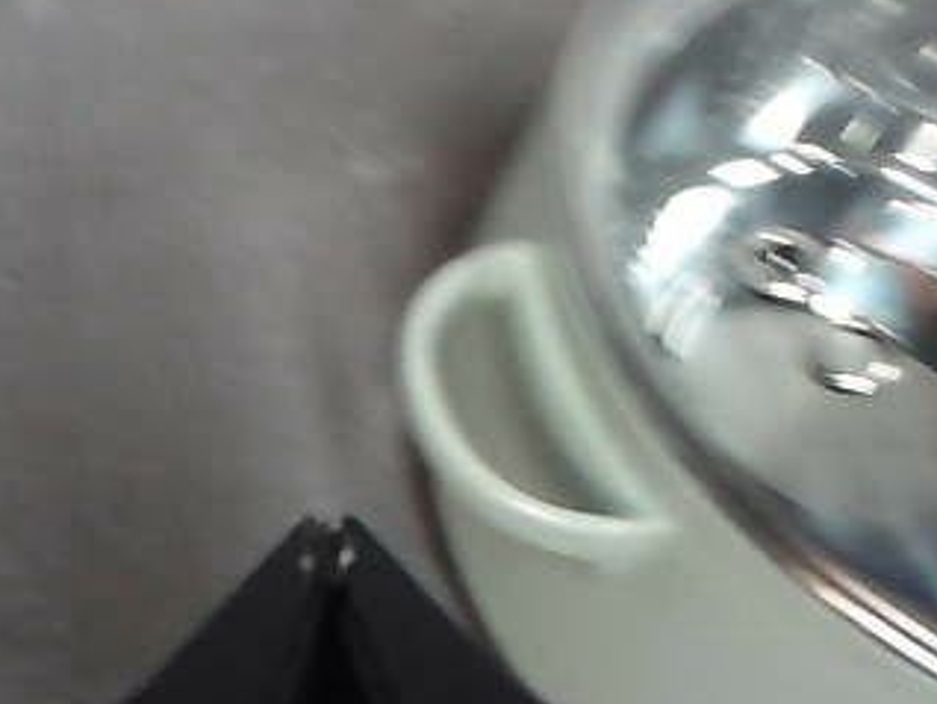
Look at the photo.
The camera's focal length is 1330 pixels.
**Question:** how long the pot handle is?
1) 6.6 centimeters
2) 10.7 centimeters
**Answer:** 1

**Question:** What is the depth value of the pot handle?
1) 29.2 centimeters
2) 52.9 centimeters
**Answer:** 1

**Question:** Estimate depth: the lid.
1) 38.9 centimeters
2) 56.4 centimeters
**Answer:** 1

